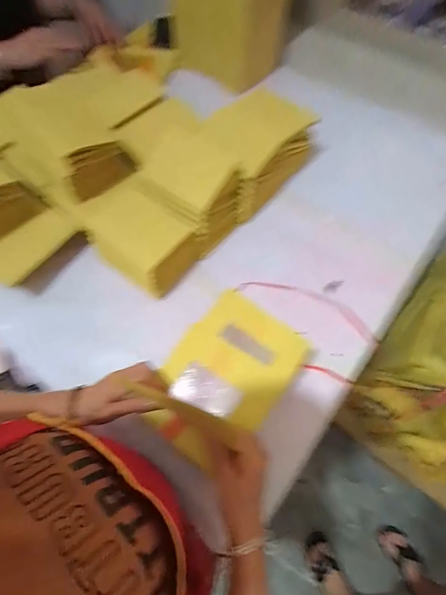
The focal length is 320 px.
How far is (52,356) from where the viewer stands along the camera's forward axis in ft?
2.148

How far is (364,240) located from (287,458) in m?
0.431

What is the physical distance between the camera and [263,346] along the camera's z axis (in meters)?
0.477

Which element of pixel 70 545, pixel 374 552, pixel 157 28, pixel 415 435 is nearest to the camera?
pixel 70 545

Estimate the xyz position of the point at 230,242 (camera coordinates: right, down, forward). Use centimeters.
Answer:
(1.5, -10.7, 61.6)

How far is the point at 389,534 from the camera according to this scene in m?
1.174

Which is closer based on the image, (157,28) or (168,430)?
(168,430)

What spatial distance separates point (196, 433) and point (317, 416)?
201 millimetres

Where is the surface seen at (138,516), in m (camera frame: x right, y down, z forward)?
(-0.064, 0.165, 0.238)

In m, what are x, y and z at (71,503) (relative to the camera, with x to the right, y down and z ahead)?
(-0.103, 0.141, 0.216)

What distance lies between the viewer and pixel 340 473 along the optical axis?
1.265 metres

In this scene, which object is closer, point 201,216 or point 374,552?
point 201,216

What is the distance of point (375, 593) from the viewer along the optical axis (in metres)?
1.107

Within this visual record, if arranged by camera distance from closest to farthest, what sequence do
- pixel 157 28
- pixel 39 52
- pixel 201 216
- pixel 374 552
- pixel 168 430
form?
1. pixel 168 430
2. pixel 201 216
3. pixel 39 52
4. pixel 157 28
5. pixel 374 552

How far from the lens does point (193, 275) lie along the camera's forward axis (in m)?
0.627

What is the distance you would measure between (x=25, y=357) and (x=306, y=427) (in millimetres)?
572

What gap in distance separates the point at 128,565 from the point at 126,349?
0.509 metres

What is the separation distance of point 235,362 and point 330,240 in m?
0.325

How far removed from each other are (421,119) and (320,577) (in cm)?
143.8

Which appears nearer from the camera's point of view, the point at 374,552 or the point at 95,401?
the point at 95,401

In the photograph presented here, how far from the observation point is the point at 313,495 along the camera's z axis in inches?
48.76

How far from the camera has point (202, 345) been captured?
483 millimetres

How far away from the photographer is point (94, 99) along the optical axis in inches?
30.06
